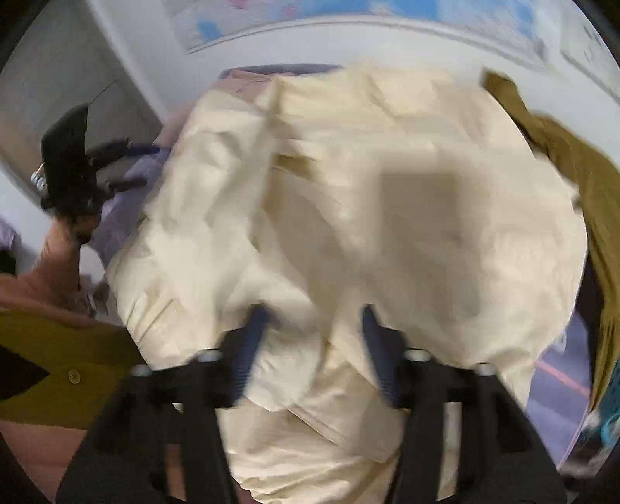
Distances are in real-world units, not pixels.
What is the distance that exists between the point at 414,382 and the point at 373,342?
0.090ft

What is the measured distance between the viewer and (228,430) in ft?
0.36

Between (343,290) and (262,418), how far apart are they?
95 mm

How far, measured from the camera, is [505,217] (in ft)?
0.41

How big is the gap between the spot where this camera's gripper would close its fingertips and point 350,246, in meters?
0.06

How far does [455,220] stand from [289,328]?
5.15 inches

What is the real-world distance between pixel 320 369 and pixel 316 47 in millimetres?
441

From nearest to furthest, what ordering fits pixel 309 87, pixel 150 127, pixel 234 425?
1. pixel 234 425
2. pixel 309 87
3. pixel 150 127

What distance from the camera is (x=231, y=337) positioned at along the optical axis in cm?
8.2

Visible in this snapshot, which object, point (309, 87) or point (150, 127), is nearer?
point (309, 87)

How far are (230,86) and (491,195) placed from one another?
0.57m

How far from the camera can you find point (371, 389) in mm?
114

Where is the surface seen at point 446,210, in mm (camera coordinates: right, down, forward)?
(97, -29, 150)

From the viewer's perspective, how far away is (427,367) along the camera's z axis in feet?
0.21

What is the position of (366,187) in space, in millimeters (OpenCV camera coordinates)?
(44, -50, 181)

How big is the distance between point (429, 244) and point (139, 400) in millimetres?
171

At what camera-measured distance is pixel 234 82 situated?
17.45 inches

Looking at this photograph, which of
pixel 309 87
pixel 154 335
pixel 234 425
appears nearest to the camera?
pixel 234 425

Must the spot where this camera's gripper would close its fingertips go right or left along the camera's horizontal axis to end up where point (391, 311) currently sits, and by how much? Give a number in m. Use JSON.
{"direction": "right", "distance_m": 0.047}

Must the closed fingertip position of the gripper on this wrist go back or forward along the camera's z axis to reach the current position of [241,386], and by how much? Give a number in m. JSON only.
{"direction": "back", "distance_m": 0.062}

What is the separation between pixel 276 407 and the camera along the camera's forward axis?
113mm

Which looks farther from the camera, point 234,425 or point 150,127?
point 150,127

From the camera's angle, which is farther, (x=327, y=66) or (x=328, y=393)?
(x=327, y=66)

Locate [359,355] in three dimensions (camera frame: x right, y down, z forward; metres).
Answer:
(0.028, 0.060, 0.125)

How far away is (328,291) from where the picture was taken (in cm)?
14.6

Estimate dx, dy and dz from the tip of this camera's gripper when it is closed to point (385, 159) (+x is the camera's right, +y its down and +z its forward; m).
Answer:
(0.060, -0.112, 0.052)

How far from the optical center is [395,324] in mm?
131
